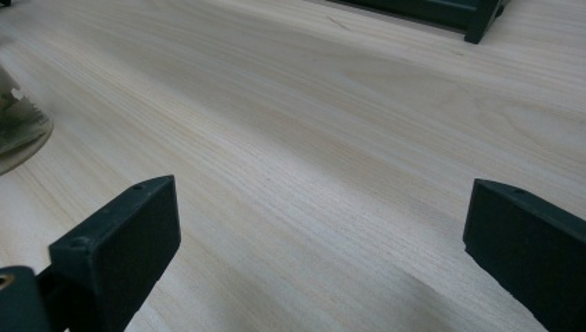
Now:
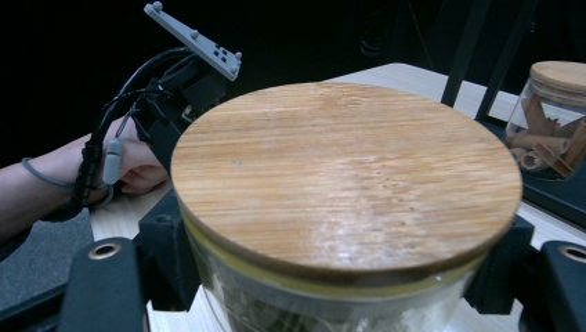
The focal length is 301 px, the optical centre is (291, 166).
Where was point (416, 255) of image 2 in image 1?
out of view
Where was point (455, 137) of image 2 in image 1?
out of view
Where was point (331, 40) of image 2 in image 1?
out of view
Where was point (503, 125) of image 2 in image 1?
out of view
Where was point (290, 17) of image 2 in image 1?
out of view
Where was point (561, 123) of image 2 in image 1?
out of view
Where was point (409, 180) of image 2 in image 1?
out of view
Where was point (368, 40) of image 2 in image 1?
out of view
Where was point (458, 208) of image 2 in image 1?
out of view
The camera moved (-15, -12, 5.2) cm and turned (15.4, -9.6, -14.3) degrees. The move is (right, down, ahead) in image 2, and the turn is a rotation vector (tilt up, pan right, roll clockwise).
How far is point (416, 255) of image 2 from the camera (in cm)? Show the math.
Match in image 1: out of view, so can't triangulate
Depth by eye: about 4.9 cm
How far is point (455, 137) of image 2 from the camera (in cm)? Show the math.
Match in image 1: out of view, so can't triangulate
Depth by eye: about 7.6 cm
